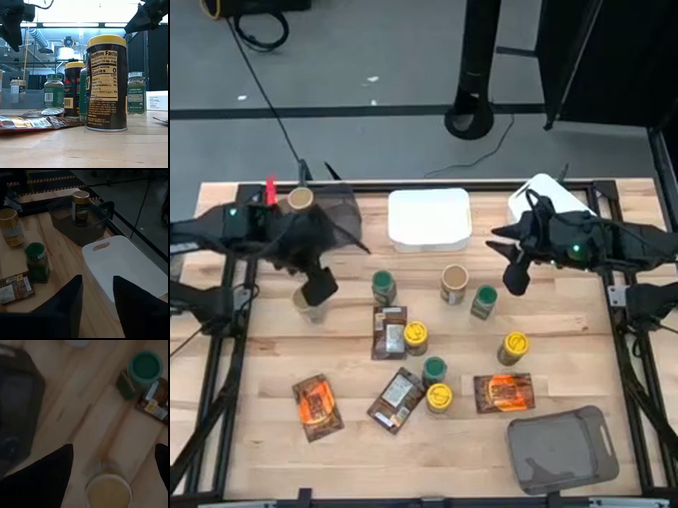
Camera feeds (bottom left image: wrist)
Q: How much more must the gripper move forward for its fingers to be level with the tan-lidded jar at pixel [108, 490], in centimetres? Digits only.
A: 4.6
